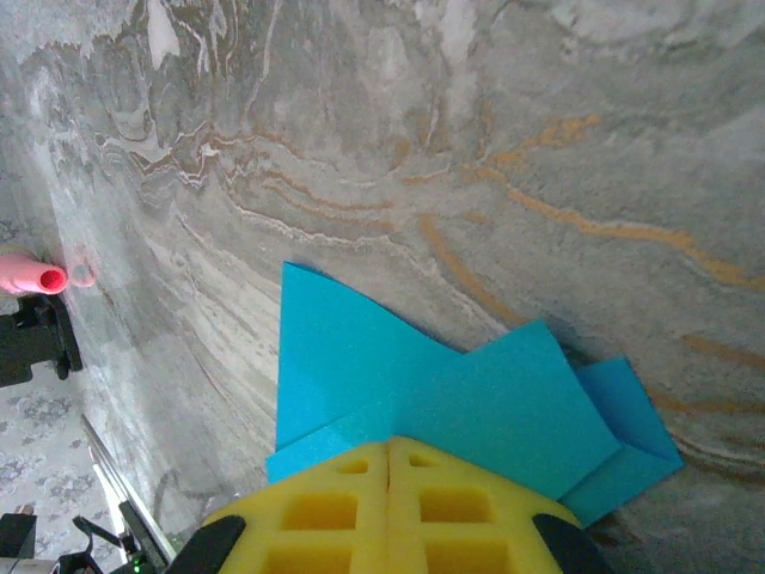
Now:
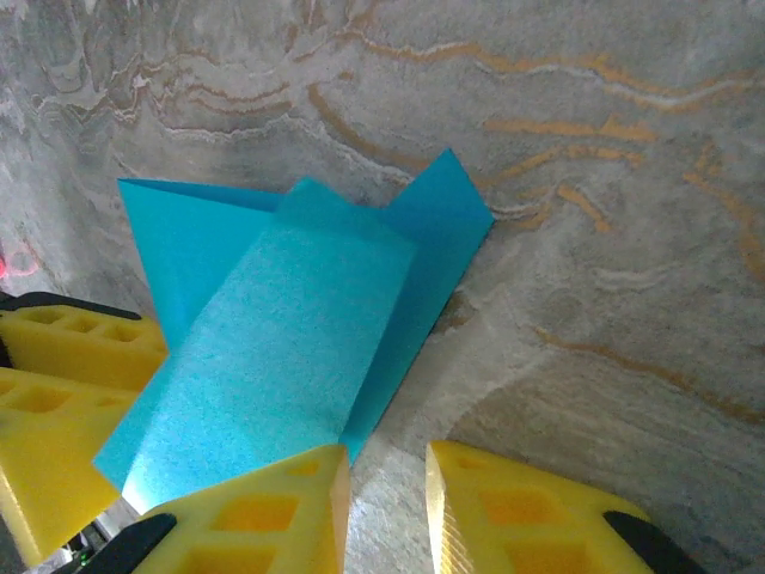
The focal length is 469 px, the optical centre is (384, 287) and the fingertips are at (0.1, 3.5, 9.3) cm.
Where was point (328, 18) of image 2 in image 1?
[454, 145]
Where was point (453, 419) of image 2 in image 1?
out of view
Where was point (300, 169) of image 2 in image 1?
[400, 301]
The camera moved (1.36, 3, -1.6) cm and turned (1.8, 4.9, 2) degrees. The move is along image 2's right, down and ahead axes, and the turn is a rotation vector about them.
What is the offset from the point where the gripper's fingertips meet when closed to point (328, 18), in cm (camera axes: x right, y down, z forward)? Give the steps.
Same point in image 1: (454, 145)
Lens distortion: small
Corrected for the turn = (454, 145) rotated by (-1.8, -4.9, -2) degrees = (408, 160)
Shift in y = 160 - 18 = 142 px
Pixels from centre = 160 - 287 = -127 px
Depth = (focal length * move down - pixels from centre * move ahead) / shift = (469 * 3 - (-127) * (-1.6)) / 142 = (1407 - 203.2) / 142 = 1203.8 / 142 = 8.5 cm
Right of the camera = (x - centre x) * depth / focal length = (328 - 384) * 8.5 / 469 = -1.0 cm
Down from the camera = (y - centre y) * depth / focal length = (18 - 287) * 8.5 / 469 = -4.9 cm
Offset = (right, down, depth) - fingertips = (-1.0, -4.9, 8.5) - (0.1, 3.5, 9.3) = (-1.1, -8.4, -0.8) cm
Between the fingers? no
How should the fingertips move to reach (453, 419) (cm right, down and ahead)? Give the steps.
Same point in image 1: out of view, so can't triangulate
Estimated depth ≈ 8.8 cm
Right of the camera = (x - centre x) * depth / focal length = (453 - 384) * 8.8 / 469 = 1.3 cm
Down from the camera = (y - centre y) * depth / focal length = (419 - 287) * 8.8 / 469 = 2.5 cm
Offset = (right, down, depth) - fingertips = (1.3, 2.5, 8.8) - (0.1, 3.5, 9.3) = (1.2, -1.0, -0.5) cm
Between the fingers? maybe
